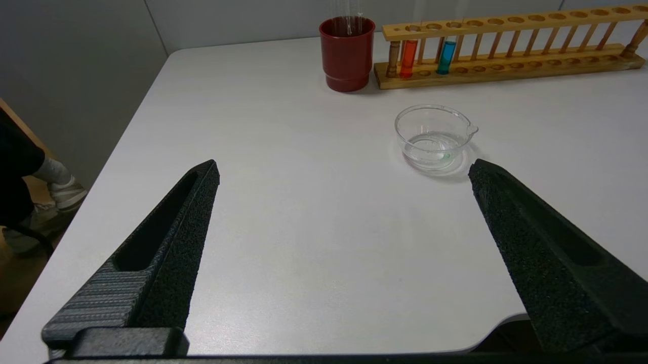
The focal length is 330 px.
Which sits in front relative to the camera, the spot at pixel (583, 304) or the spot at pixel (561, 166)?
[A] the spot at pixel (561, 166) [B] the spot at pixel (583, 304)
B
Which sits in front relative to the camera, the spot at pixel (236, 191) or the spot at pixel (475, 285)?
[A] the spot at pixel (475, 285) [B] the spot at pixel (236, 191)
A
Which sits in front relative to the camera, the spot at pixel (322, 316) or the spot at pixel (543, 193)?
[A] the spot at pixel (322, 316) [B] the spot at pixel (543, 193)
A
In this photo, does the spot at pixel (570, 276) lie less than 1.4 inches from the point the shot was taken from?
[A] Yes [B] No
B
What's the as-the-crow-flies distance from the spot at pixel (236, 191) to the spot at pixel (570, 276)?
[A] 2 inches [B] 4 inches [C] 7 inches [D] 14 inches
D
Measure the spot at pixel (475, 285) to the spot at pixel (322, 316), straight line.
[A] 9 inches [B] 5 inches
B
